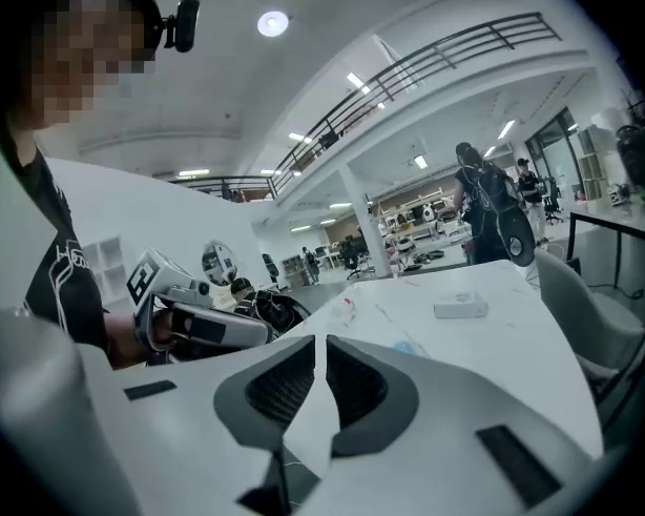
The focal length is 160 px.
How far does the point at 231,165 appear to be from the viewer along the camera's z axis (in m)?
5.247

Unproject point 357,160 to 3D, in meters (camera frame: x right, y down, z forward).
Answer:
(0.688, -1.901, 2.794)

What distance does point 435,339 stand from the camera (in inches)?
10.11

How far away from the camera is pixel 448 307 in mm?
293

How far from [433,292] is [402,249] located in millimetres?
2504

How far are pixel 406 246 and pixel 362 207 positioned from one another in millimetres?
1030

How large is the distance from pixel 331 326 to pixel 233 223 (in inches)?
87.54

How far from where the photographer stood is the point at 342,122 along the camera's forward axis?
2.651m

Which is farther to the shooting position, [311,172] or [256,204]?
[256,204]

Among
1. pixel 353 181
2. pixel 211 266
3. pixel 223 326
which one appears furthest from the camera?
pixel 353 181

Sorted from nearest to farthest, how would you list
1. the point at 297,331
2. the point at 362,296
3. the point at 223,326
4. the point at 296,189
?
the point at 223,326 < the point at 297,331 < the point at 362,296 < the point at 296,189

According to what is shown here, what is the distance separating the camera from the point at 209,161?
4534 mm

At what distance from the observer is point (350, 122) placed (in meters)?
2.635

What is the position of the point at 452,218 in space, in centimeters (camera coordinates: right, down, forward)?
(192.6, -59.4, 196.4)

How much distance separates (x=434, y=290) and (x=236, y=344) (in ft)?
1.747

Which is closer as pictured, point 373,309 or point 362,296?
point 373,309

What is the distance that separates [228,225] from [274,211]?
2.454 m

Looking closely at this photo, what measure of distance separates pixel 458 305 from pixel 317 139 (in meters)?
4.312

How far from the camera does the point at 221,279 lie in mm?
1803

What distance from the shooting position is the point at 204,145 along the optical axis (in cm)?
378.4

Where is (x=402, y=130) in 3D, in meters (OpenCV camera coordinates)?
(1.328, -2.093, 2.065)

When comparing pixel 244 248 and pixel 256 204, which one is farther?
pixel 256 204

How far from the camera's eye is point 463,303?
269 mm
